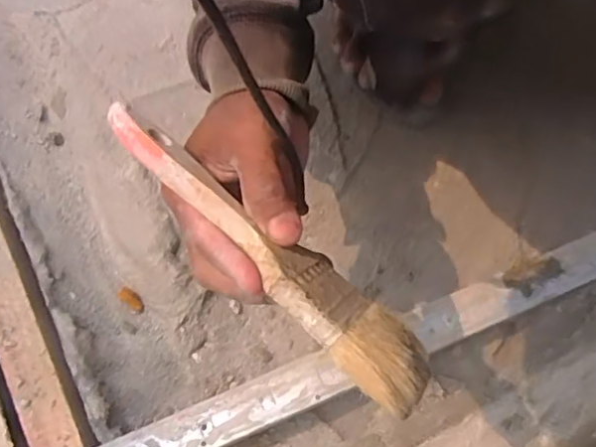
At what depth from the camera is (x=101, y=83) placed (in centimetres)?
51.7

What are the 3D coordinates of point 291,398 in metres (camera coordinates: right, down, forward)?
(-0.006, 0.128, 0.424)

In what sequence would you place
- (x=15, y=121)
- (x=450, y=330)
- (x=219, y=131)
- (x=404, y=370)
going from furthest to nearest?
(x=15, y=121) → (x=450, y=330) → (x=219, y=131) → (x=404, y=370)

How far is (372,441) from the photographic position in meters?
0.440

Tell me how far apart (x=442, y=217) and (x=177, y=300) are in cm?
23.4

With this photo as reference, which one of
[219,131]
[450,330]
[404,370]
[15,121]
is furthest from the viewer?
[15,121]

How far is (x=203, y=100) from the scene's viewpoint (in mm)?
529

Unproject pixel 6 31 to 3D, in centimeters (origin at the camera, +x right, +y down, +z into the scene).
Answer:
(-27.5, -18.1, 53.5)

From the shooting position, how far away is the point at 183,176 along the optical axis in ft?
0.914

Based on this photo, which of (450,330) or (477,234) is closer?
(450,330)

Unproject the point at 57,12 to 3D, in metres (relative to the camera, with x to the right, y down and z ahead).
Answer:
(-0.228, -0.199, 0.543)

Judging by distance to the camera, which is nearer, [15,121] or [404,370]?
[404,370]

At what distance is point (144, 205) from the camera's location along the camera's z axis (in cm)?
47.3

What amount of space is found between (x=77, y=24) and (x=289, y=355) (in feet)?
1.188

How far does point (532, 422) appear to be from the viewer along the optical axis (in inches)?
16.38

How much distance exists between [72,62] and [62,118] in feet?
0.183

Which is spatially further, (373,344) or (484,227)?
(484,227)

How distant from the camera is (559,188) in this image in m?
0.534

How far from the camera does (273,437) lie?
44.8 centimetres

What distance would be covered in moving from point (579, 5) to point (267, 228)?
49.6 cm

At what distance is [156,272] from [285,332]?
11.5 cm

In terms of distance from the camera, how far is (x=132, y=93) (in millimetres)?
515

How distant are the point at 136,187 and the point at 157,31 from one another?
0.538 ft
